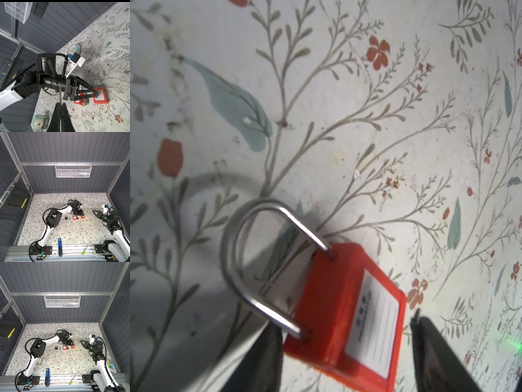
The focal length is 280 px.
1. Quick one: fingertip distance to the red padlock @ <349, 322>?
4mm
